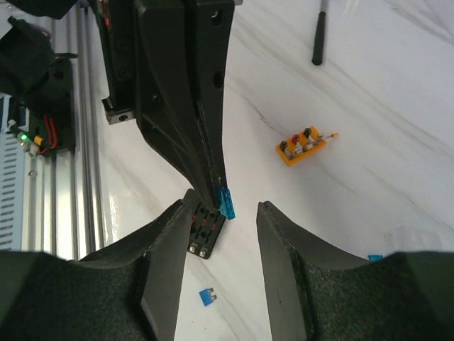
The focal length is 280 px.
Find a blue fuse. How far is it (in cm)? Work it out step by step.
Position in the image: (228, 211)
Endpoints: (222, 188), (229, 220)
Size in pixels = √((229 − 222)² + (220 − 188)²) = 33 px
True size ≈ 2.0 cm
Depth = focal length × true size / size in pixels = 280 × 2.0 / 33 = 17.0 cm
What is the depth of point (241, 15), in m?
0.585
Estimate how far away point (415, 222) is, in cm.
40.9
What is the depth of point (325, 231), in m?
0.403
